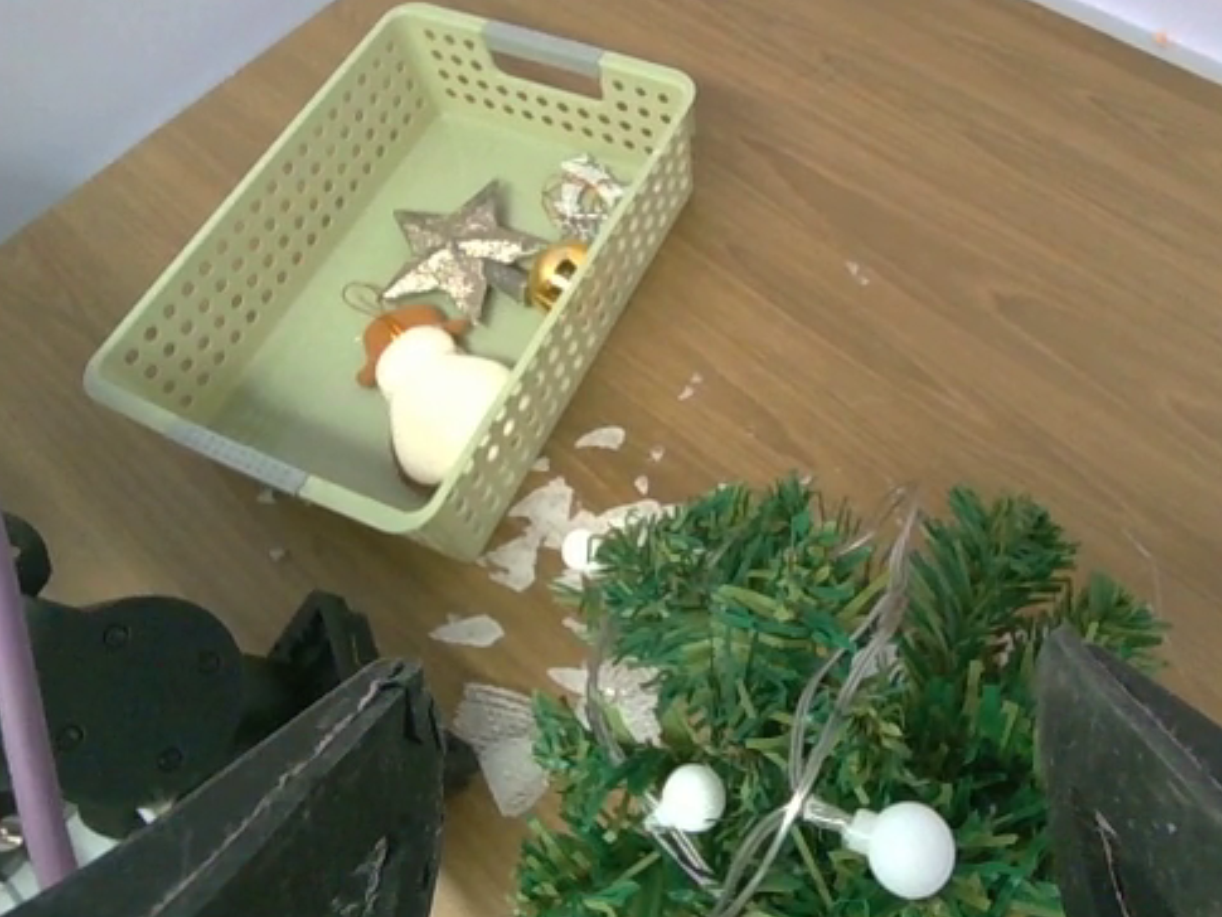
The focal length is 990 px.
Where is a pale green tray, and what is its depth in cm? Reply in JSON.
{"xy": [238, 353], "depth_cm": 56.1}
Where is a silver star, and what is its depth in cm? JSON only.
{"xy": [467, 253], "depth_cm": 58.2}
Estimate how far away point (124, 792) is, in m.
0.259
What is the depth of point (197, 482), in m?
0.539
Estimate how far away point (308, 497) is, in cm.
43.8
